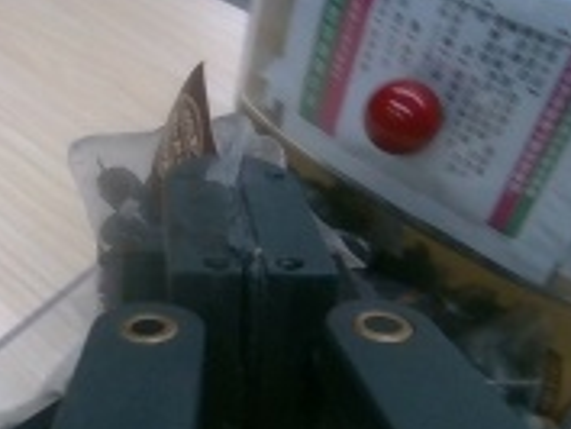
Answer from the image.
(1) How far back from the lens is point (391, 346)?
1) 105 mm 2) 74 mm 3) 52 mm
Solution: 2)
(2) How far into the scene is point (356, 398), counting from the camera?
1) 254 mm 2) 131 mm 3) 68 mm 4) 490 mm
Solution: 3)
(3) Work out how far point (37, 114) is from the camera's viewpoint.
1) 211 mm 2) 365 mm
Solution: 2)
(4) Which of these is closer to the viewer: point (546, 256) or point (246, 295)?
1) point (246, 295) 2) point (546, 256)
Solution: 1)
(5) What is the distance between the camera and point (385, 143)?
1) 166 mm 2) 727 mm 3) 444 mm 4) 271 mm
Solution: 1)
